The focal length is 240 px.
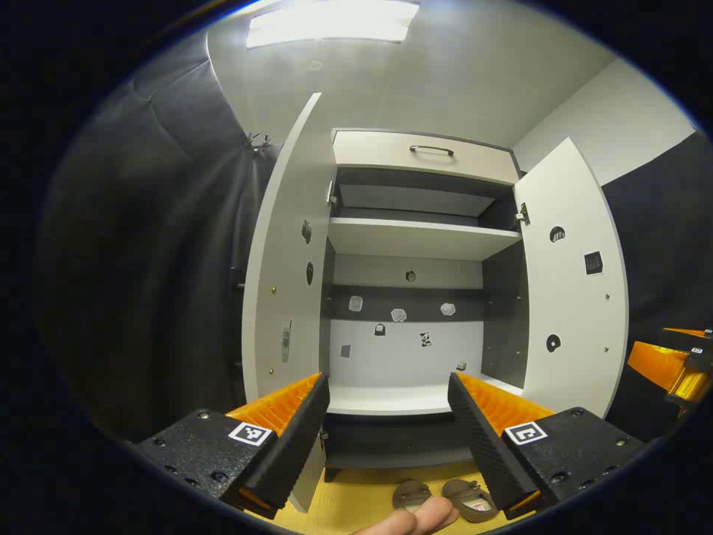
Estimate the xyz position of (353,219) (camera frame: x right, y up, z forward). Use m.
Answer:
(-0.008, 0.124, 0.532)

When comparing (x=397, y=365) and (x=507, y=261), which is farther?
(x=397, y=365)

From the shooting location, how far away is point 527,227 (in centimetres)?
44.5

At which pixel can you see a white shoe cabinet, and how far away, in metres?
[422,238], 0.579 metres

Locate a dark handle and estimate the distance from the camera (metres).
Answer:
[432,150], 0.541 metres

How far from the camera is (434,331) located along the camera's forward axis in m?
0.69

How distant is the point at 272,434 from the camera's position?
0.07 m

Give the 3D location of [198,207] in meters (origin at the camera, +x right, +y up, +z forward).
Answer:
(-0.527, 0.221, 0.634)

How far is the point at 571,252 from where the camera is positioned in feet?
0.97

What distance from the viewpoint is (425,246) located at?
2.087 feet

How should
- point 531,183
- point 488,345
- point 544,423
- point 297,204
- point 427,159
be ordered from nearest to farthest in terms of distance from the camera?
point 544,423
point 297,204
point 531,183
point 427,159
point 488,345

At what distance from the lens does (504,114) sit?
1260 millimetres

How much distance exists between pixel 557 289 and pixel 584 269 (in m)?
0.09

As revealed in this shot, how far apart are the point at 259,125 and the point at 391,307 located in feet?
6.73

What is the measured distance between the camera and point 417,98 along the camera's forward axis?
1.36 m

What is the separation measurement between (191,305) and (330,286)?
460mm

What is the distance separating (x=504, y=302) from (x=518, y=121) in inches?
75.03

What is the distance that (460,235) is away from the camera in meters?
0.54

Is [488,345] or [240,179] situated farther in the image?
[240,179]
